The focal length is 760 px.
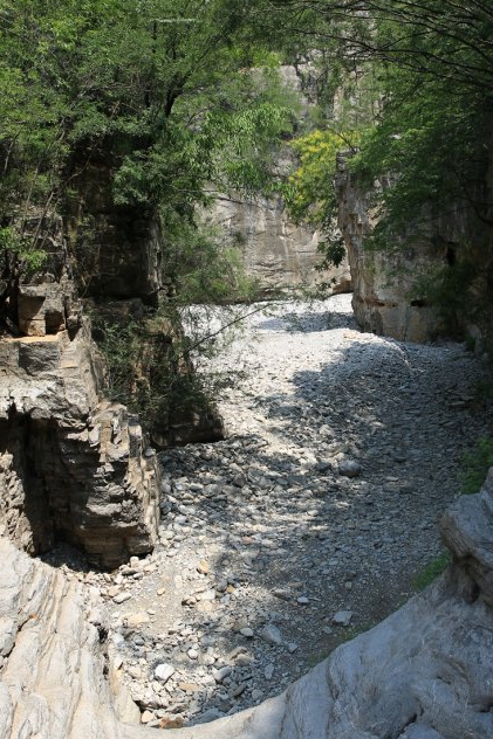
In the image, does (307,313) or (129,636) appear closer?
(129,636)

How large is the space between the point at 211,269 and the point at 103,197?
2.49m

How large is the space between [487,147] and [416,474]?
4561mm

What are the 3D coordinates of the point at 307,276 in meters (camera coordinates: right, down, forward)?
(1.69, -2.56, 20.86)

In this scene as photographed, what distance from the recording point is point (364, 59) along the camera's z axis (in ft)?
27.5

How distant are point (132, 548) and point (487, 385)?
207 inches

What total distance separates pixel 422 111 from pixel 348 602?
708 cm

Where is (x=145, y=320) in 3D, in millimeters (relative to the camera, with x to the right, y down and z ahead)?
(-1169, -573, 9028)

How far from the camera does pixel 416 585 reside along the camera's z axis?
20.7 ft

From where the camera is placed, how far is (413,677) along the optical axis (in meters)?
3.88

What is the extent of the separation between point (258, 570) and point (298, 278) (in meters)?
14.4

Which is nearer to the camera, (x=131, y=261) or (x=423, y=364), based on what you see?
(x=131, y=261)

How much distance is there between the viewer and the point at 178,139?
866 cm

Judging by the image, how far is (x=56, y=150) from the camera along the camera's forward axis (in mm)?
7337

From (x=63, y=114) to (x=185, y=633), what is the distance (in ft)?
16.3

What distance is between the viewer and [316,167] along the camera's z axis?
18737 mm

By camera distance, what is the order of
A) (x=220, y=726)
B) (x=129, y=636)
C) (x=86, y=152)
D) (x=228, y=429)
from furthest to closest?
(x=228, y=429) > (x=86, y=152) > (x=129, y=636) > (x=220, y=726)

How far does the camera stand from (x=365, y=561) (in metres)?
7.30

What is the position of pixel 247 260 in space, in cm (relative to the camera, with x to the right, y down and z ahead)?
(5, -297, 2062)

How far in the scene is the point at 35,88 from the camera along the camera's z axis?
7.26 meters

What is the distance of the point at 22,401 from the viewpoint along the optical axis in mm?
6973

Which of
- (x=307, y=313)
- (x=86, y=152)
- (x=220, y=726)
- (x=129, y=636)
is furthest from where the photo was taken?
(x=307, y=313)
